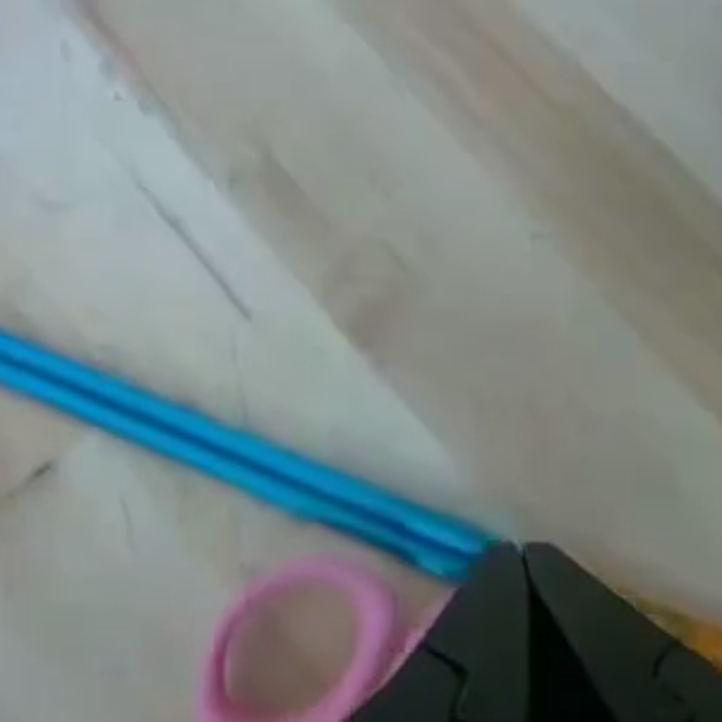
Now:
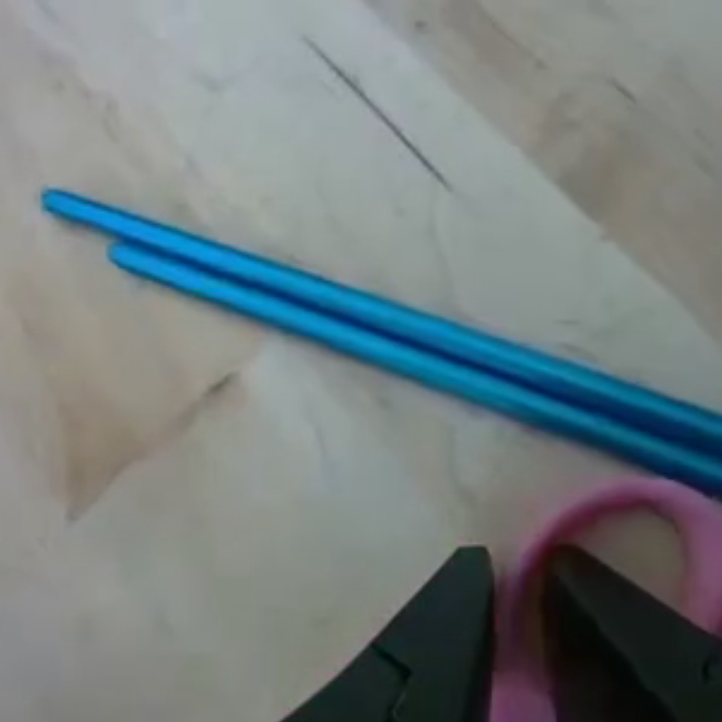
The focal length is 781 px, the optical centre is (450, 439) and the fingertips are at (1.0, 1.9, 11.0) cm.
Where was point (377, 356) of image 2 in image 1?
[179, 456]
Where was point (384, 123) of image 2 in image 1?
[199, 260]
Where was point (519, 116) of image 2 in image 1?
[311, 266]
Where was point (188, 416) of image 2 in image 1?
[11, 495]
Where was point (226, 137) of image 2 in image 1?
[60, 255]
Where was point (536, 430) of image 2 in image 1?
[306, 521]
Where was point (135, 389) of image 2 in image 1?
out of view
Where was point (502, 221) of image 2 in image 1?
[291, 351]
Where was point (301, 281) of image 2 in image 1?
[118, 390]
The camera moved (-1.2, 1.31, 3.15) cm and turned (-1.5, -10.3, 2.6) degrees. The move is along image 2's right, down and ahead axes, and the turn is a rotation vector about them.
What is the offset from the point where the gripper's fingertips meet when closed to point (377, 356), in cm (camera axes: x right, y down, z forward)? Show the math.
Same point in image 1: (179, 456)
Lens distortion: small
Corrected for the turn = (179, 456) rotated by (1.5, 10.3, -2.6) degrees = (329, 444)
Disparity in y = 444 - 356 = 88 px
Pixels from centre = 444 - 439 = 5 px
Depth = (focal length * move down - pixels from centre * move ahead) / disparity = (781 * 1.31 - 5 * 3.15) / 88 = (1023.11 - 15.75) / 88 = 1007.36 / 88 = 11.4 cm
Right of the camera = (x - centre x) * depth / focal length = (377 - 450) * 11.4 / 781 = -1.1 cm
Down from the camera = (y - centre y) * depth / focal length = (356 - 439) * 11.4 / 781 = -1.2 cm
Offset = (right, down, depth) - fingertips = (-1.1, -1.2, 11.4) - (1.0, 1.9, 11.0) = (-2.1, -3.1, 0.4) cm
Between the fingers? no
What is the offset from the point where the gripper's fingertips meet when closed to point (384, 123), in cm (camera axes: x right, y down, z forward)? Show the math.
Same point in image 1: (199, 260)
Lens distortion: small
Corrected for the turn = (199, 260) rotated by (1.5, 10.3, -2.6) degrees = (338, 254)
Disparity in y = 254 - 123 = 131 px
Pixels from centre = 254 - 439 = -185 px
Depth = (focal length * move down - pixels from centre * move ahead) / disparity = (781 * 1.31 - (-185) * 3.15) / 131 = (1023.11 - (-582.75)) / 131 = 1605.86 / 131 = 12.3 cm
Right of the camera = (x - centre x) * depth / focal length = (384 - 450) * 12.3 / 781 = -1.0 cm
Down from the camera = (y - centre y) * depth / focal length = (123 - 439) * 12.3 / 781 = -5.0 cm
Offset = (right, down, depth) - fingertips = (-1.0, -5.0, 12.3) - (1.0, 1.9, 11.0) = (-2.0, -6.9, 1.3) cm
Between the fingers? no
